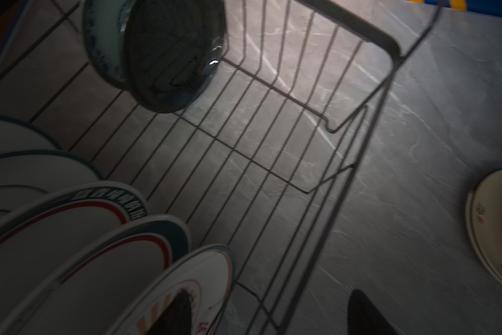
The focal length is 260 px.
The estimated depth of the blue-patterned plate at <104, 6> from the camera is 10.5 inches.
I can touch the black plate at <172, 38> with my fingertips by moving 4.1 inches left, 2.6 inches up and 10.0 inches forward.
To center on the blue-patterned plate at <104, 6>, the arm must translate left.
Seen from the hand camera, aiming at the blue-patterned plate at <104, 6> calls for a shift up.
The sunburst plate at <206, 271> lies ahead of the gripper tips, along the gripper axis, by 4.0 inches.
